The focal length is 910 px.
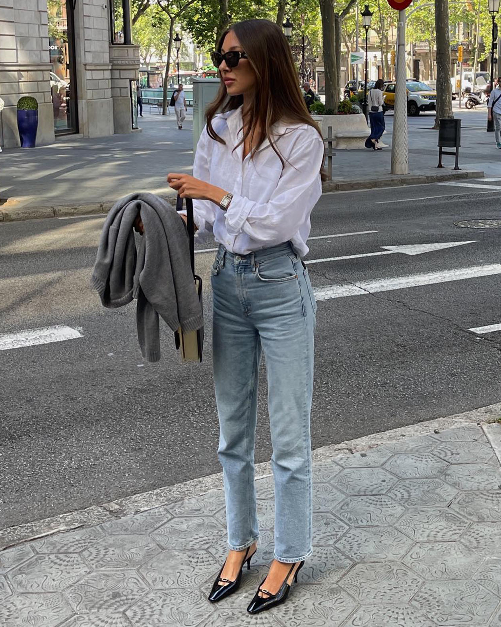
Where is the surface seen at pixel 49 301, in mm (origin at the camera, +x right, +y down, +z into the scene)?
(-1819, -111, 8200)

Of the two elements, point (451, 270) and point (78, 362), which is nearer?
point (78, 362)

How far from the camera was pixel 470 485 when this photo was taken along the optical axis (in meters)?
4.05

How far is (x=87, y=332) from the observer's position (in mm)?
7164

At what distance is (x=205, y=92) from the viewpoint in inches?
635

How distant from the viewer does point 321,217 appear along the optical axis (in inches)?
527

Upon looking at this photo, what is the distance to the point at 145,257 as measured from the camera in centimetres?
298

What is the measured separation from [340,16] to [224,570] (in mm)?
37622

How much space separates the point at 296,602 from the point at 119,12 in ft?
123

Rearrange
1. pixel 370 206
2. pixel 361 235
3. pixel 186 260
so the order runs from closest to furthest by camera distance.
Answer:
1. pixel 186 260
2. pixel 361 235
3. pixel 370 206

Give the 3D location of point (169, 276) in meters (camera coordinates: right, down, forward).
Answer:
(-0.27, -0.12, 3.03)

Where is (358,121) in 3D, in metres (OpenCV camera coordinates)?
(3.20, -5.69, 26.93)

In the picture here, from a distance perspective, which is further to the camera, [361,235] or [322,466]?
[361,235]

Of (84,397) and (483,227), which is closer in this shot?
(84,397)

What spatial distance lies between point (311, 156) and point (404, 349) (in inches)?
152

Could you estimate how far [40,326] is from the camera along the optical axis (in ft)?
24.1

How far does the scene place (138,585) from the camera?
328cm

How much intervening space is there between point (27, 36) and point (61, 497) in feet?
80.0

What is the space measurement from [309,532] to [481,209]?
11.2 m

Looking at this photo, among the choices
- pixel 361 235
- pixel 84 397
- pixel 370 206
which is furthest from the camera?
pixel 370 206

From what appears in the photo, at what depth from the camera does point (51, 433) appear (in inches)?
201

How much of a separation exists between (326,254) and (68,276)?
115 inches

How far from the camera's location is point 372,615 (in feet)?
10.0
